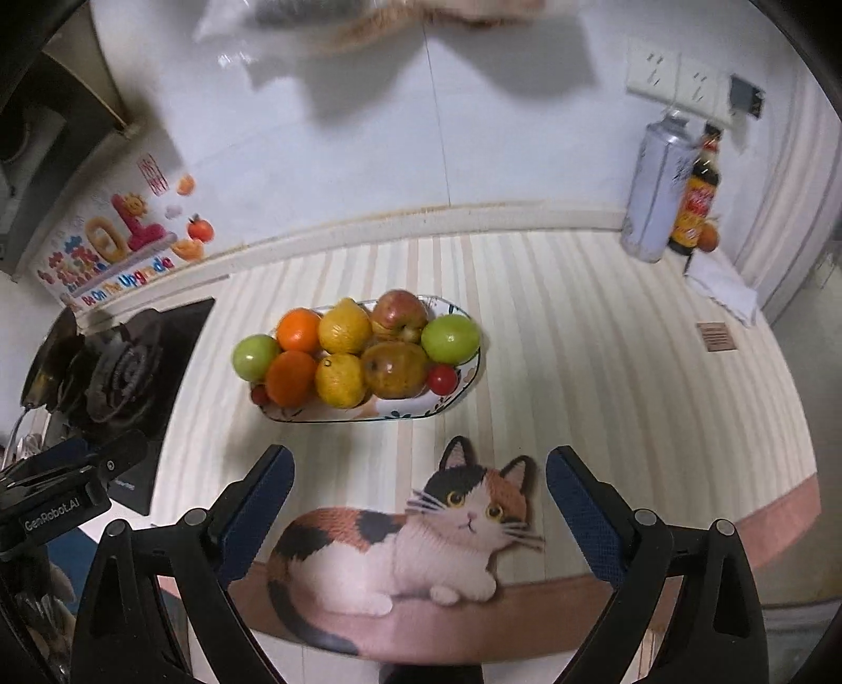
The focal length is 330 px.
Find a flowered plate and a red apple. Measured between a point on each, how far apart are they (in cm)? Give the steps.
Flowered plate: pixel (425, 404), depth: about 33.2 cm
Red apple: pixel (399, 317), depth: about 33.8 cm
Gap in the image plane: about 9.5 cm
Depth gap = 33.8 - 33.2 = 0.6 cm
Distance = sqrt(gap in the image plane^2 + depth gap^2) = sqrt(9.5^2 + 0.6^2) = 9.5 cm
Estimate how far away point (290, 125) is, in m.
0.340
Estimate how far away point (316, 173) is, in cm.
41.5
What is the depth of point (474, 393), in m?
0.349
